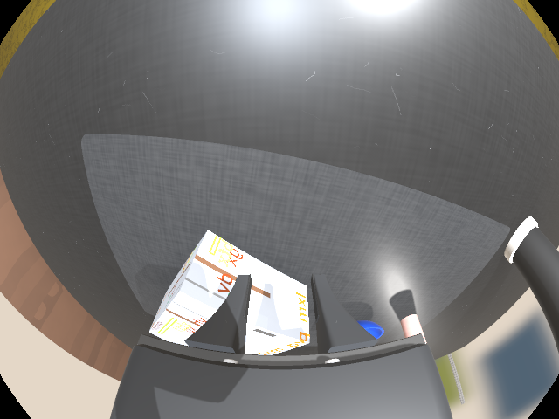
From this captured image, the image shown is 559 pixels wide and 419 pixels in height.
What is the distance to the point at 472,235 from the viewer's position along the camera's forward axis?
165 mm

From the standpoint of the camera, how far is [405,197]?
0.475 ft

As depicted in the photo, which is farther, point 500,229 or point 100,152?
point 500,229

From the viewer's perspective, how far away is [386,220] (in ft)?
0.517

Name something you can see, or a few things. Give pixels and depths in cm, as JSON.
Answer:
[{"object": "box", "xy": [212, 285], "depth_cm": 13.4}, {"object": "cylinder", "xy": [411, 326], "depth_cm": 24.3}]

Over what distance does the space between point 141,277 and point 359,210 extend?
28.2 cm

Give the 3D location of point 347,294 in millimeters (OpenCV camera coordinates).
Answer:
(81, 101, 217)

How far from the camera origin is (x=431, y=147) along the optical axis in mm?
120

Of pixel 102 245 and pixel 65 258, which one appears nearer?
pixel 102 245

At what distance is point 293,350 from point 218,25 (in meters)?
0.473

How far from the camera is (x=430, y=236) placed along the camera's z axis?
167mm

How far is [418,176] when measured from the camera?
0.440ft

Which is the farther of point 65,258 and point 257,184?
point 65,258

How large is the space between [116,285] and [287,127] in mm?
368

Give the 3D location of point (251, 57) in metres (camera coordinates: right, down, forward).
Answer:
(-0.017, -0.092, 0.097)

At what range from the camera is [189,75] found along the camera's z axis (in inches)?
4.03

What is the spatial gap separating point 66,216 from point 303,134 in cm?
33.5

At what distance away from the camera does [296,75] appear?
0.103 m
